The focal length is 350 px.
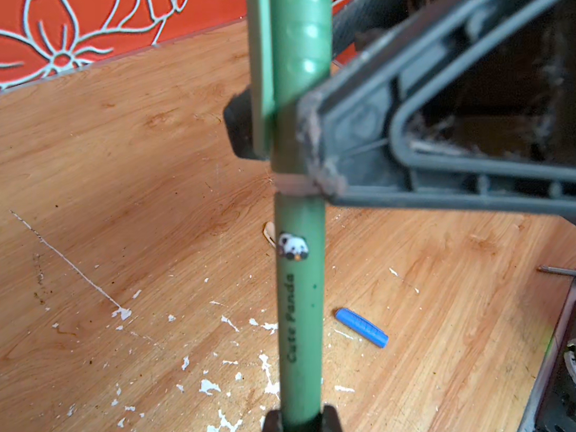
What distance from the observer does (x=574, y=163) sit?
0.252 ft

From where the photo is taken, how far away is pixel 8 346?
31.2 centimetres

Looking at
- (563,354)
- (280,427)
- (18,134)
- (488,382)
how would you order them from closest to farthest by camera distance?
(280,427) < (488,382) < (563,354) < (18,134)

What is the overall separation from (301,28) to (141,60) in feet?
2.012

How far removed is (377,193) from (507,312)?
45.0 cm

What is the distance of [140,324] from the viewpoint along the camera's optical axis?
0.342m

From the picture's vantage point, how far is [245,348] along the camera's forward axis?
0.344 m

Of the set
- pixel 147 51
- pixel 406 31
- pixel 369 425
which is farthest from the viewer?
pixel 147 51

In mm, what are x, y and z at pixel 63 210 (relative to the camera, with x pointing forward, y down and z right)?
(402, -5, -250)

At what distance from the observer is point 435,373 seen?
14.20 inches

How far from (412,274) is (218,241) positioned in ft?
0.771

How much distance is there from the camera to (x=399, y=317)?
0.392m

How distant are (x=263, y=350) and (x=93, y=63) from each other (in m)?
0.513

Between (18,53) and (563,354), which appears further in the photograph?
(18,53)

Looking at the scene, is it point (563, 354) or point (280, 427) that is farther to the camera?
point (563, 354)

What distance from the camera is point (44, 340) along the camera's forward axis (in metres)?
0.319

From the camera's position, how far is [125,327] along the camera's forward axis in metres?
0.338

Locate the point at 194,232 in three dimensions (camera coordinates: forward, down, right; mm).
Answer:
(414, 18, -108)

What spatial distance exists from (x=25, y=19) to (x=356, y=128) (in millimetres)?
622

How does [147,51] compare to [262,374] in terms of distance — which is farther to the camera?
[147,51]

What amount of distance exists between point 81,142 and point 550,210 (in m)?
0.516

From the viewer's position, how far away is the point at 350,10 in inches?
4.54

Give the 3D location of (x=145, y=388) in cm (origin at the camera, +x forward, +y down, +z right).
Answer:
(31.0, 14.1, -12.4)
